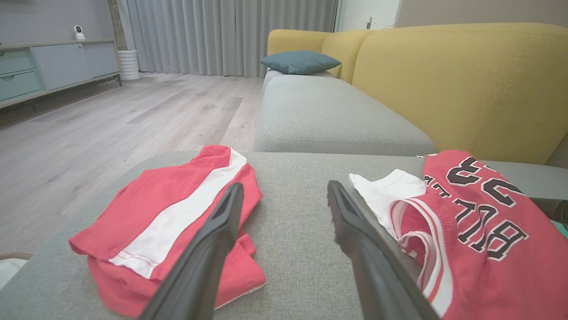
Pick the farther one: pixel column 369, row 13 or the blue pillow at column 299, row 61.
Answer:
pixel column 369, row 13
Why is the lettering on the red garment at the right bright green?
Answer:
The lettering isn't green; it is black with a pale outline.
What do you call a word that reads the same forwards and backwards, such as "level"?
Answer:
A word that reads the same in both directions is called a palindrome.
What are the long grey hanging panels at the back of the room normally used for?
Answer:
Covering a window
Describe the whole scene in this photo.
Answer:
Two dark gripper fingers reach over a grey upholstered surface with red and white clothing lying on either side. Behind it is a sofa with a yellow back and a grey seat. The room also has a pale wood-look floor, a low cabinet on the left and grey curtains at the back.
